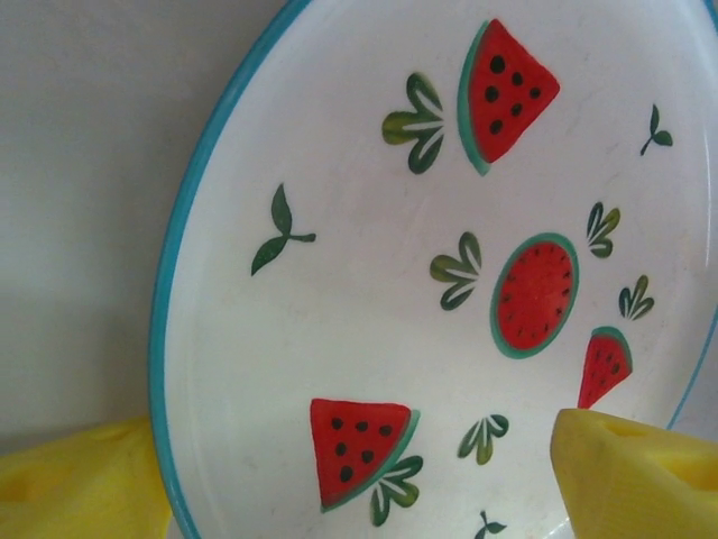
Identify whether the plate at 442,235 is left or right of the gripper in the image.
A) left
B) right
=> B
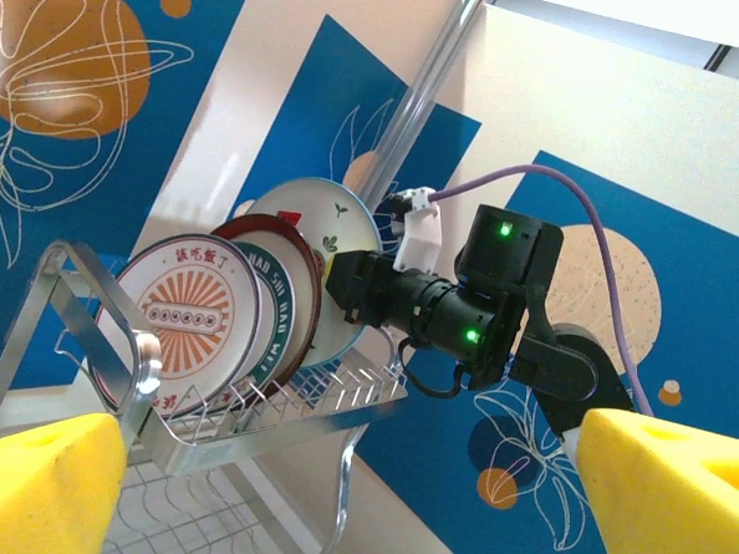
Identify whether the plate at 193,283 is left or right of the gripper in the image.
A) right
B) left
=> B
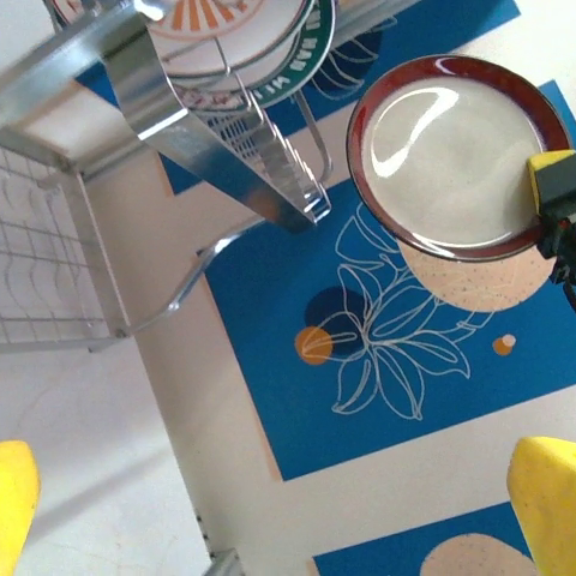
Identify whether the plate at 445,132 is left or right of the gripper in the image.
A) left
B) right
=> B
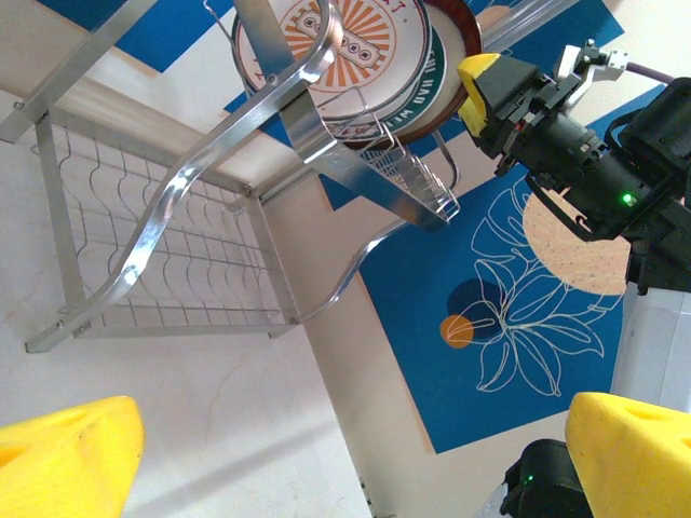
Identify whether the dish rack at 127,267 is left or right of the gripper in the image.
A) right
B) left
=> B
